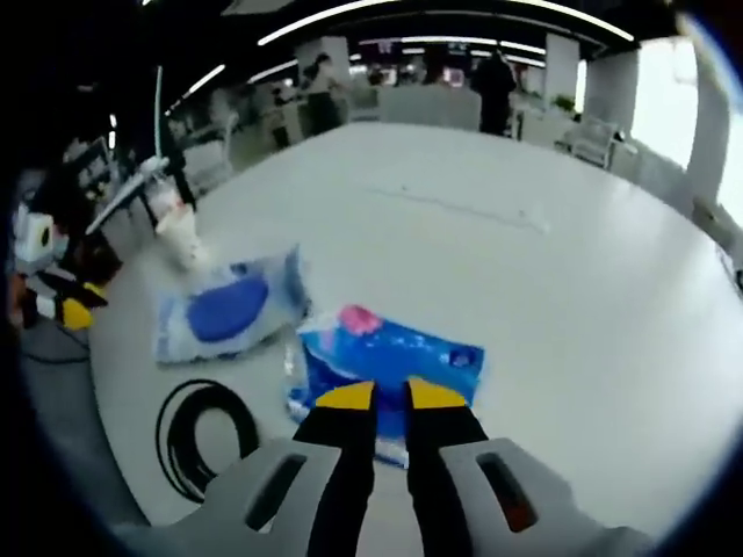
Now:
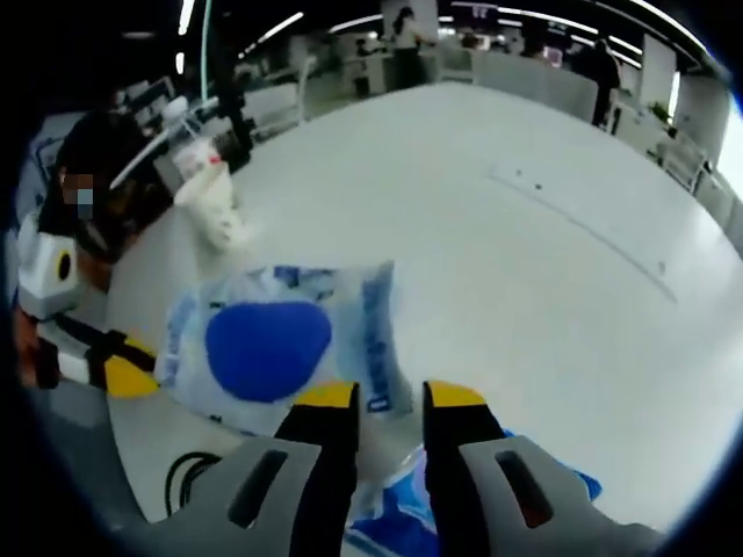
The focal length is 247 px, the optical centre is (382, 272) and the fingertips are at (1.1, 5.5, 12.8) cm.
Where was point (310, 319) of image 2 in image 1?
[255, 285]
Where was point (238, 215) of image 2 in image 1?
[201, 240]
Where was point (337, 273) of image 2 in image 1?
[270, 258]
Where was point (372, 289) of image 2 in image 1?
[290, 258]
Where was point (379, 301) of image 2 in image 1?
[293, 262]
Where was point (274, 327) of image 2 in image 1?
[232, 297]
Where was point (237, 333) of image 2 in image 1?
[209, 305]
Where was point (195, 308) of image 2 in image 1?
[176, 301]
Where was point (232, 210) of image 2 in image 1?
[197, 237]
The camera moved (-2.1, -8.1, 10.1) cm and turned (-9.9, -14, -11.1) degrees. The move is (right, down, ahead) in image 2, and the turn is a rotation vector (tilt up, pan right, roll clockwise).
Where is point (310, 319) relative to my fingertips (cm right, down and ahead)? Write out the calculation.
In image 1: (255, 285)
Lens distortion: small
Corrected for the turn = (255, 285) rotated by (9.9, 14, 11.1) degrees = (327, 226)
Shift in y = 226 - 319 = -93 px
Pixels from centre = 226 - 272 = -46 px
Depth = (focal length * move down - pixels from centre * move ahead) / shift = (247 * (-8.1) - (-46) * 10.1) / (-93) = (-2000.7 - (-464.6)) / (-93) = -1536.1 / (-93) = 16.5 cm
Right of the camera ~ -5.1 cm
Down from the camera ~ 3.3 cm
From the fingertips = (right, down, depth) - fingertips = (-5.1, 3.3, 16.5) - (1.1, 5.5, 12.8) = (-6.2, -2.2, 3.7) cm
Between the fingers? no
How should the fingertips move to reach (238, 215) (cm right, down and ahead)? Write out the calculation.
In image 1: (201, 240)
Lens distortion: too large to triangulate
Depth ~ 21.6 cm
Right of the camera ~ -14.7 cm
Down from the camera ~ -5.8 cm
From the fingertips = (right, down, depth) - fingertips = (-14.7, -5.8, 21.6) - (1.1, 5.5, 12.8) = (-15.8, -11.3, 8.8) cm
Between the fingers? no
